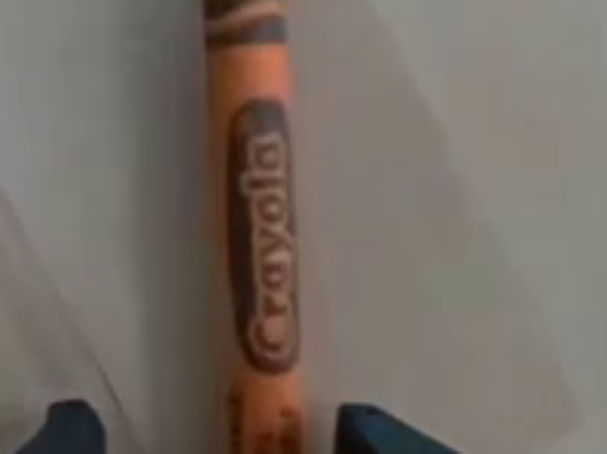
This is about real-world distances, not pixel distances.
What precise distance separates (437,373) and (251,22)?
4.5cm

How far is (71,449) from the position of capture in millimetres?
88

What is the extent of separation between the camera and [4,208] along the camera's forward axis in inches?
4.32

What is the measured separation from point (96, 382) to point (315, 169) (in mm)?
35

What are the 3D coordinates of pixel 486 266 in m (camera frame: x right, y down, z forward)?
(0.020, 0.005, 0.118)

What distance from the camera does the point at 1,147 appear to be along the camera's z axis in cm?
11.0

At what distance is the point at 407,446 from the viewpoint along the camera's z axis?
0.10 meters

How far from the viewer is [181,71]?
113mm

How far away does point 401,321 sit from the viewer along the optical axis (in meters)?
0.12

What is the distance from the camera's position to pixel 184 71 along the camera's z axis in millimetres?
113

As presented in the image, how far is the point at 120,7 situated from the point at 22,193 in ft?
0.08

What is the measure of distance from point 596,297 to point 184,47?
0.06 metres

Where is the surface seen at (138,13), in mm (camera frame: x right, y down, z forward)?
(-19, -24, 112)

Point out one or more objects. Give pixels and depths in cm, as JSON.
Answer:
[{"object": "orange crayon", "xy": [260, 309], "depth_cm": 10.8}]

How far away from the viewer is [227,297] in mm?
110
